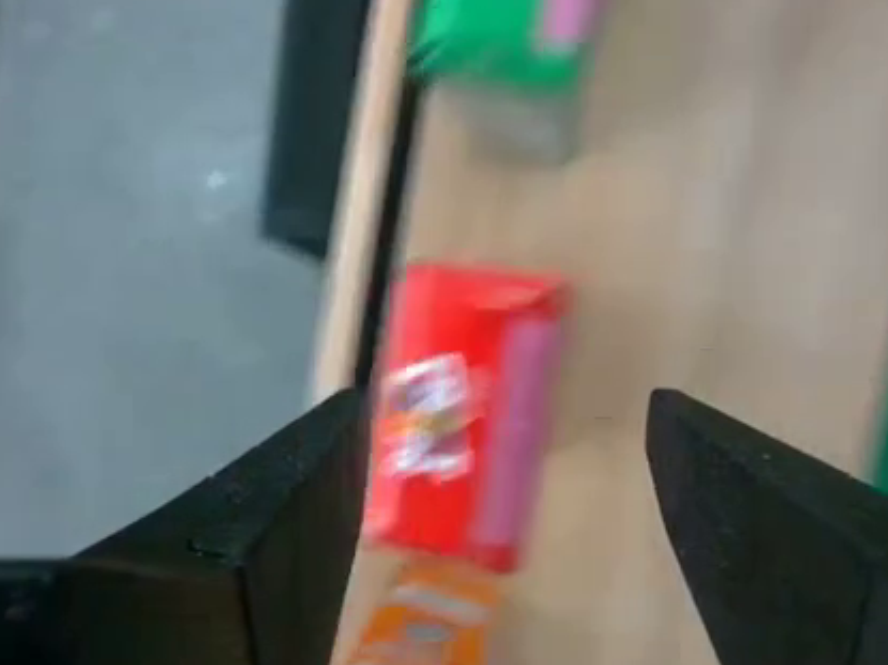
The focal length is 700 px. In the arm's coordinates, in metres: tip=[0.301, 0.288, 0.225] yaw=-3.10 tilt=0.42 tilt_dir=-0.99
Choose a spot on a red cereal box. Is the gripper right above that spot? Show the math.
Red cereal box: pixel (471, 345)
Spot straight below the gripper: (543, 381)
Offset right in the picture ~ -0.016 m
Offset up in the picture ~ 0.008 m
Picture right, in the arm's axes = (cos(yaw), sin(yaw)) = (cos(-3.10), sin(-3.10)) = (-0.999, -0.042)
Picture up, in the arm's axes = (-sin(yaw), cos(yaw)) = (0.042, -0.999)
Move = offset right * picture right + offset up * picture up = -0.016 * (-0.999, -0.042) + 0.008 * (0.042, -0.999) = (0.016, -0.007) m
Goal = tip + move = (0.301, 0.288) + (0.016, -0.007) = (0.317, 0.281) m
Length of the move = sqrt(0.016**2 + (-0.007)**2) = 0.017 m
Lined up (within 0.02 m)? 0.017 < 0.02, so yes
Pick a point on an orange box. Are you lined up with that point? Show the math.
Orange box: pixel (429, 629)
Spot straight below the gripper: (543, 381)
Offset right in the picture ~ -0.049 m
Offset up in the picture ~ -0.099 m
Picture right, in the arm's axes = (cos(yaw), sin(yaw)) = (cos(-3.10), sin(-3.10)) = (-0.999, -0.042)
Picture up, in the arm's axes = (-sin(yaw), cos(yaw)) = (0.042, -0.999)
Move = offset right * picture right + offset up * picture up = -0.049 * (-0.999, -0.042) + (-0.099) * (0.042, -0.999) = (0.045, 0.101) m
Goal = tip + move = (0.301, 0.288) + (0.045, 0.101) = (0.346, 0.389) m
Length of the move = sqrt(0.045**2 + 0.101**2) = 0.111 m
Lined up (within 0.02 m)? 0.111 >= 0.02, so no
